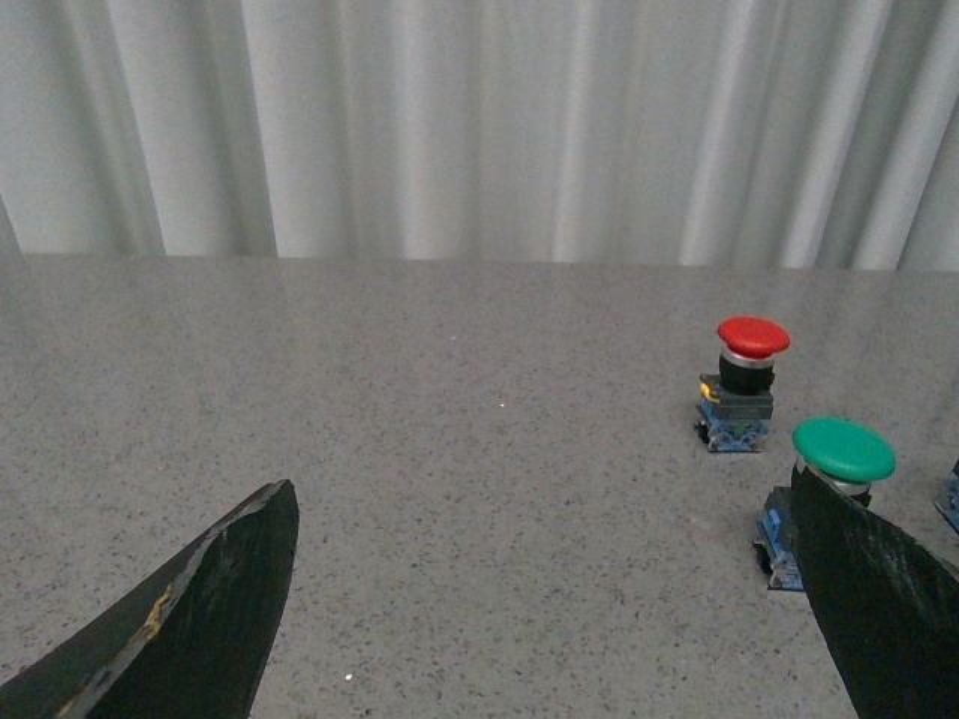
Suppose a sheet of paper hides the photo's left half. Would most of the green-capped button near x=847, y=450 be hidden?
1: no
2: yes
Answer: 1
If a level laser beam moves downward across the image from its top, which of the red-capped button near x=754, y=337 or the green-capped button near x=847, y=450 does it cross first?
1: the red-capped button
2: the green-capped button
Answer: 1
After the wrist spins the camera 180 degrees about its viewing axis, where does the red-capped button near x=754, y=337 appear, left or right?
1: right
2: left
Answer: 2
